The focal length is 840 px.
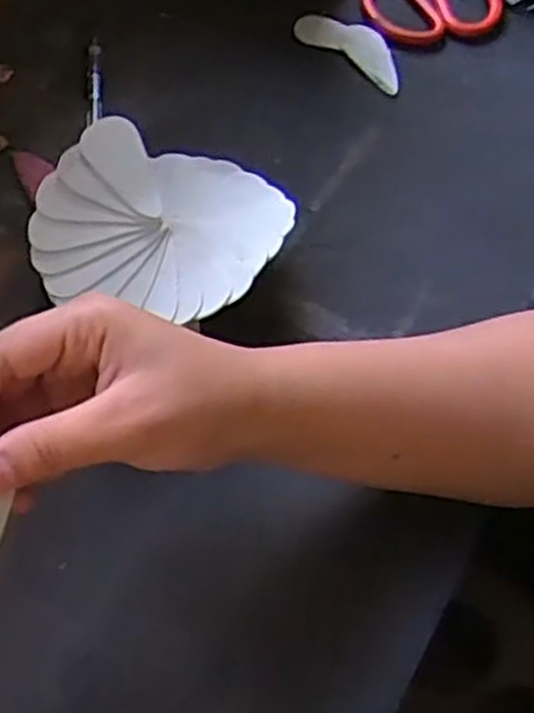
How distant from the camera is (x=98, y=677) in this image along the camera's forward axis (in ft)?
1.213

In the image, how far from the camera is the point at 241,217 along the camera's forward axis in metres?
0.465

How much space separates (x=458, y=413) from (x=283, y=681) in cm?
14.2

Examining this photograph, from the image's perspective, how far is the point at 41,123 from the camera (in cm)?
53.5

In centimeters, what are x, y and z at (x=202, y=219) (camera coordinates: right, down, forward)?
(-3.6, -7.6, 46.4)

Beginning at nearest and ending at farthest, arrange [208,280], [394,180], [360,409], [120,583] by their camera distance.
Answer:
1. [360,409]
2. [120,583]
3. [208,280]
4. [394,180]

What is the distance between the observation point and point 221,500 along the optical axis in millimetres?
394

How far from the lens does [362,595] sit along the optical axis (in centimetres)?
38.8

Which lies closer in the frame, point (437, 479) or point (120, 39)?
point (437, 479)

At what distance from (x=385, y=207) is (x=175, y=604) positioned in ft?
0.892

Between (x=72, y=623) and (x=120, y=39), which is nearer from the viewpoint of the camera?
(x=72, y=623)

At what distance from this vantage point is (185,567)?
389mm

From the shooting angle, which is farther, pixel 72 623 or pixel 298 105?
pixel 298 105

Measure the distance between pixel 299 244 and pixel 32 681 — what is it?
10.86 inches

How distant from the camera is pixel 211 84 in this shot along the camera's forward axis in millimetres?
565

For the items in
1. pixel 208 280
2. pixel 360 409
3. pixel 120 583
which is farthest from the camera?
pixel 208 280

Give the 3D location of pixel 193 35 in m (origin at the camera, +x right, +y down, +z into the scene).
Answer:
(-0.053, -0.231, 0.599)

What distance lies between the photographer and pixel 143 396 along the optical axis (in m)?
0.289

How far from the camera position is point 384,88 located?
1.901ft

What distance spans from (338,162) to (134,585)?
29.0 cm

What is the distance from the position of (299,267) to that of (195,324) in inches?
3.89

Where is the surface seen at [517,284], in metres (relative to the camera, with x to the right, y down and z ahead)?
(0.146, -0.042, 0.495)

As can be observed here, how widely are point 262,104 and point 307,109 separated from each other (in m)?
0.031
